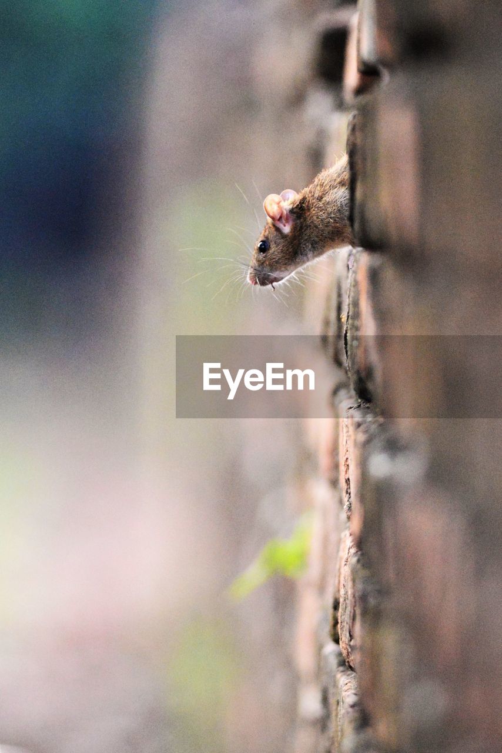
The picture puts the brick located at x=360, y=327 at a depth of four hundred eighty-three millimetres.
